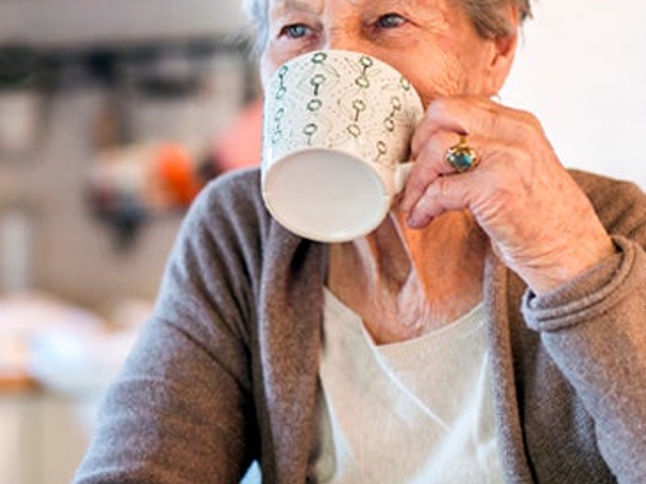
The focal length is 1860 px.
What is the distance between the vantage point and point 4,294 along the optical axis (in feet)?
14.8

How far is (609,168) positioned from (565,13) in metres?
0.33

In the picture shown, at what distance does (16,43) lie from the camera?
461 cm

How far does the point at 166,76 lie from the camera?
4.36 m

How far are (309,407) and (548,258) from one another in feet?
1.09

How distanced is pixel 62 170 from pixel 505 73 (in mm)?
3030

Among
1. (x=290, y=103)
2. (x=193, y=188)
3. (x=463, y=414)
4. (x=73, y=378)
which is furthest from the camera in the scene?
(x=193, y=188)

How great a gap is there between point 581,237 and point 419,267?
1.02ft

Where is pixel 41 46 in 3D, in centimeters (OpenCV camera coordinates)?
(-69, -48, 457)

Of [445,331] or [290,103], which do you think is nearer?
[290,103]

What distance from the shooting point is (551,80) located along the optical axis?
3.74 metres

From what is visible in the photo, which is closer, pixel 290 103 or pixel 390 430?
pixel 290 103

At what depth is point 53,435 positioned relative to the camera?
357 cm

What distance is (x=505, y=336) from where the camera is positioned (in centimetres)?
145

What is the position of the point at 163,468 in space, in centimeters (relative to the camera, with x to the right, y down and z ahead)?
(-13, 18, 146)

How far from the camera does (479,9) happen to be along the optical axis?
1.53 metres

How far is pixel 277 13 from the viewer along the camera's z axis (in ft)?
4.91

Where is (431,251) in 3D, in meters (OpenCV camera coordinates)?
(0.09, 0.01, 1.55)

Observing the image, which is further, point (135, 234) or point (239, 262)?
point (135, 234)

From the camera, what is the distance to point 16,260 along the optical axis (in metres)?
4.48

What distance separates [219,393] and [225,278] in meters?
0.11

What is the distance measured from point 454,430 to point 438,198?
0.29 meters

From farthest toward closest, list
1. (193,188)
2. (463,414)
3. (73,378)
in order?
(193,188), (73,378), (463,414)
